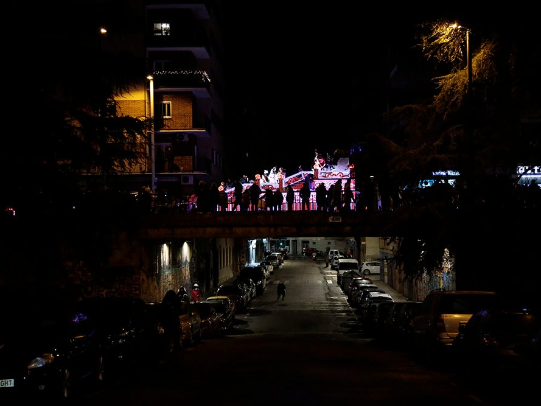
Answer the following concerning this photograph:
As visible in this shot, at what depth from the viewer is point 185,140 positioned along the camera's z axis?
161 ft

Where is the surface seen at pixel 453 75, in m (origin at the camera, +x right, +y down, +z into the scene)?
(5.98, -4.17, 25.44)

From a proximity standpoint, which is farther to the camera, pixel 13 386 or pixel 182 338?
pixel 182 338

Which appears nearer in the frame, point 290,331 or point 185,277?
point 290,331

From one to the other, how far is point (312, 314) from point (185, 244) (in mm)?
8886

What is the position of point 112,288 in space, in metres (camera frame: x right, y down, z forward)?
(-6.64, 3.62, 32.93)

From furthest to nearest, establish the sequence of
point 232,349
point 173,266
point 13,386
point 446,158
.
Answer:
point 173,266
point 446,158
point 232,349
point 13,386

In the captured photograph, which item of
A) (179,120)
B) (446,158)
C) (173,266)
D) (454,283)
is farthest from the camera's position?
(179,120)

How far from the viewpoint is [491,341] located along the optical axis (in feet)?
43.8

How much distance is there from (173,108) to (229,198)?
10.4m

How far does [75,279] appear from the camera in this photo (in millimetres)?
32035

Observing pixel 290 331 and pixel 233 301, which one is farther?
pixel 233 301

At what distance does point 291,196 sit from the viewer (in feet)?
114

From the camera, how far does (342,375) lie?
1504 cm

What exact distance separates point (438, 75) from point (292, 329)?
18114 millimetres

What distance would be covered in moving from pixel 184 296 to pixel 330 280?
34.5 metres

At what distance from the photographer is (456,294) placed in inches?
691

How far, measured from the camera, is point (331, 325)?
3630 centimetres

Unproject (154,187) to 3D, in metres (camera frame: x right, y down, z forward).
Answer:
(-5.68, -0.77, 38.15)

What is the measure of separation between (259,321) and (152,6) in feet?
72.6

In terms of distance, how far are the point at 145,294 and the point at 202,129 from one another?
685 inches

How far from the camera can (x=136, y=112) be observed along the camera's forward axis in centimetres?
4513

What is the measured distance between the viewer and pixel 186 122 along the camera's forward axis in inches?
1929
